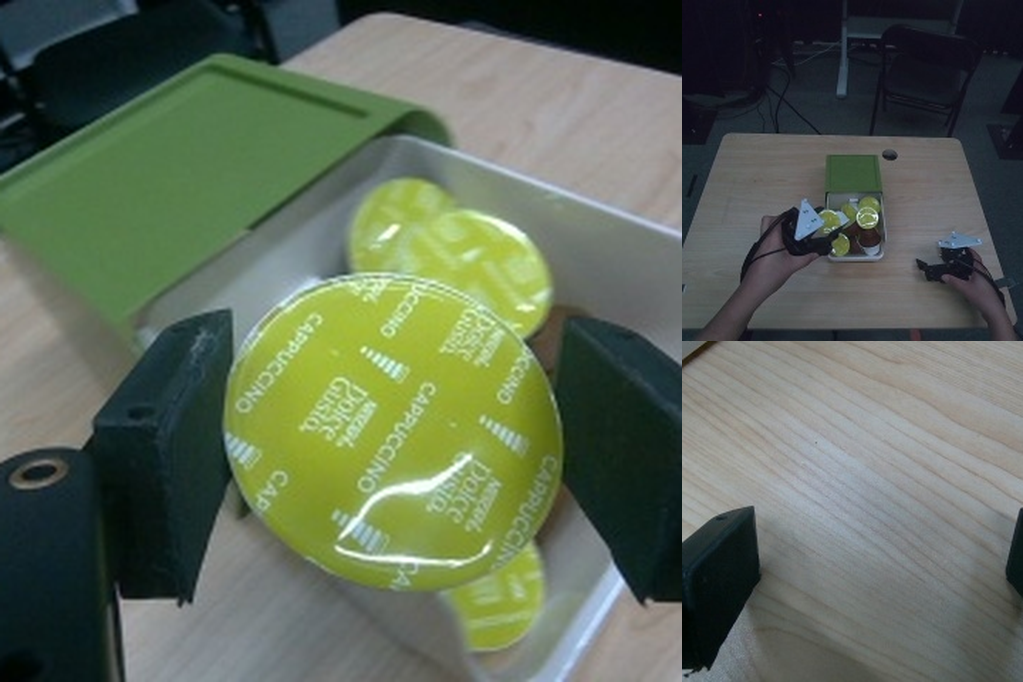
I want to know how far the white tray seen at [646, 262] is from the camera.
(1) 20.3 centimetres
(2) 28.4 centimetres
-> 1
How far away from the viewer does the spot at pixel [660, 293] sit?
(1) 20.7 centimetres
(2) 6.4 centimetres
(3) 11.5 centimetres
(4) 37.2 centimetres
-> 1
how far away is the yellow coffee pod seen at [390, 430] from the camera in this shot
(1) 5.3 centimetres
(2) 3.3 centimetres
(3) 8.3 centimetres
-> 3
